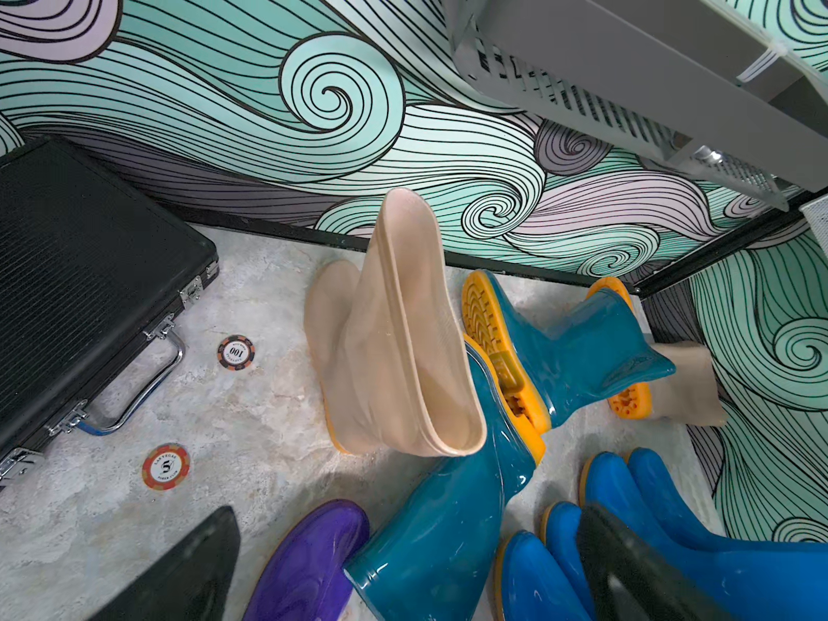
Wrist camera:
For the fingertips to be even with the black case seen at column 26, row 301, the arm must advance 22.3 centimeters.
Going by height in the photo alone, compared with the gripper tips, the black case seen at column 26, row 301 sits higher.
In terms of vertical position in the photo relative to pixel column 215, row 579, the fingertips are further up.
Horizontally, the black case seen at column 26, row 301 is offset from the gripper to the left.
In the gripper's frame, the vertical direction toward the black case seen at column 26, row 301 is down.
